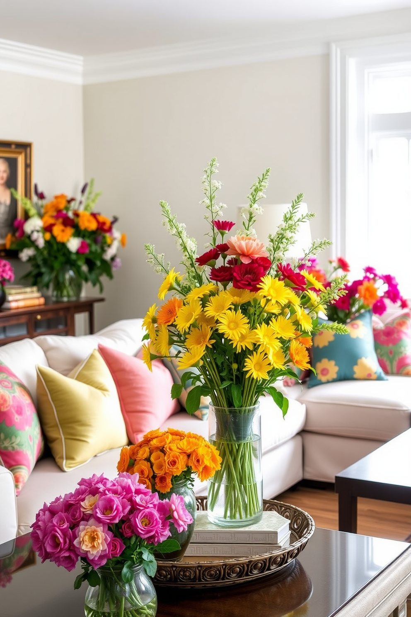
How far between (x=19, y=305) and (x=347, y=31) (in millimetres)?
2715

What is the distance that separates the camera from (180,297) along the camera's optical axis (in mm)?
1711

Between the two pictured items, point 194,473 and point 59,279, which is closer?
point 194,473

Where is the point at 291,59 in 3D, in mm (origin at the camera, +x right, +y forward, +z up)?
(560, 4883, 1631)

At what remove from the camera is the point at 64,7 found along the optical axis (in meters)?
4.30

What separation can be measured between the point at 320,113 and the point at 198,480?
298cm

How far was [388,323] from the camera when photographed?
423cm

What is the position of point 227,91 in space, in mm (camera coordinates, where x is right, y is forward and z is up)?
(153, 5156, 1499)

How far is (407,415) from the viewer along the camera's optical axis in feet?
11.7

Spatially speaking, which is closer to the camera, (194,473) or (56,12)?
(194,473)

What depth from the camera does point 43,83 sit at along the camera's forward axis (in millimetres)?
5480

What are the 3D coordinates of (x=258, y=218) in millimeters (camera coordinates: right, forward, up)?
(308, 4320, 522)

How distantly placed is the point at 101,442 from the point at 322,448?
4.65 feet

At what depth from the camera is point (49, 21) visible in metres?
4.59

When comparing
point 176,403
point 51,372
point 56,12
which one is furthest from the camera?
point 56,12

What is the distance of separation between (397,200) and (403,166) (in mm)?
216

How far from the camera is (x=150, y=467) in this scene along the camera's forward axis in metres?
1.53

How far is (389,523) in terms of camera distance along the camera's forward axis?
3.38 m

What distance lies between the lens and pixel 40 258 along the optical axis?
17.0ft

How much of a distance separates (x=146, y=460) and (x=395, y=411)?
227 centimetres

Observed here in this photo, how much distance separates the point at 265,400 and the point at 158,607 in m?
2.18

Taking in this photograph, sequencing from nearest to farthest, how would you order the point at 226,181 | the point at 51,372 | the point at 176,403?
the point at 51,372
the point at 176,403
the point at 226,181

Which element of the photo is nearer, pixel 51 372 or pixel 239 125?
pixel 51 372
